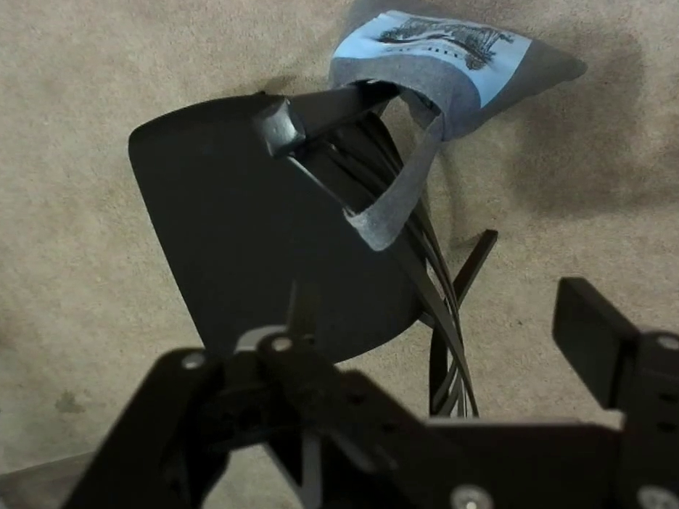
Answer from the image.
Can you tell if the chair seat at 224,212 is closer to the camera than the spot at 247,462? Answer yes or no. yes
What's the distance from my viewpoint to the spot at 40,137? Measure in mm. 1487 millimeters, roughly.
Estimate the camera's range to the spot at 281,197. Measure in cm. That's 77.0 centimeters.
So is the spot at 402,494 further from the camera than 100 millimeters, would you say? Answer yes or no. no
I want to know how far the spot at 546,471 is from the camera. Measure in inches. About 3.3 inches from the camera.
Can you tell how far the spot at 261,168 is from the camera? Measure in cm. I'd say 76.2 centimeters.
